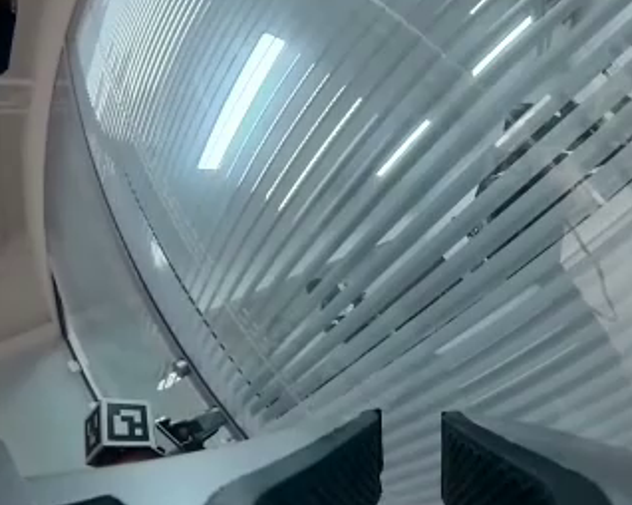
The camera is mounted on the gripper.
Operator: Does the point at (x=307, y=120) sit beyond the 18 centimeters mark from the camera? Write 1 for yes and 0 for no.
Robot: 1
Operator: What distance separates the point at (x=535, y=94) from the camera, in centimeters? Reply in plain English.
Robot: In camera coordinates, the point at (x=535, y=94) has a depth of 15.5 centimeters.
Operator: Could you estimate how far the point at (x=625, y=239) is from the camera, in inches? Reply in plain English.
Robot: The point at (x=625, y=239) has a depth from the camera of 5.2 inches.
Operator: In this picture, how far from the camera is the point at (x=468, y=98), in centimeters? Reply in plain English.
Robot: From the viewpoint of this photo, the point at (x=468, y=98) is 18.5 centimeters away.
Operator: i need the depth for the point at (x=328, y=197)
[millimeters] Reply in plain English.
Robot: The depth of the point at (x=328, y=197) is 280 millimeters.
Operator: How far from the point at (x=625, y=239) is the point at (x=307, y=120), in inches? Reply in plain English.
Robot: The real-world distance between the point at (x=307, y=120) and the point at (x=625, y=239) is approximately 11.2 inches.
